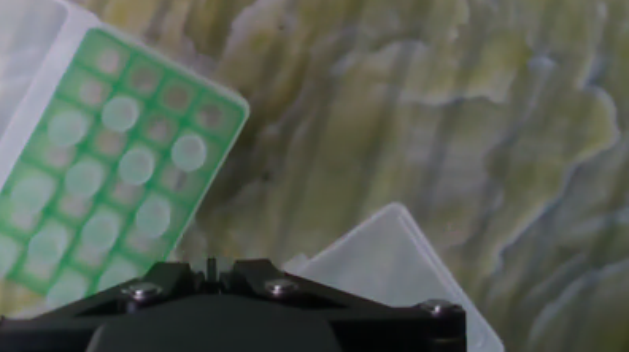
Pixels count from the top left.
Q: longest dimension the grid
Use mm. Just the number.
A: 121
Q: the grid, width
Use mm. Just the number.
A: 82
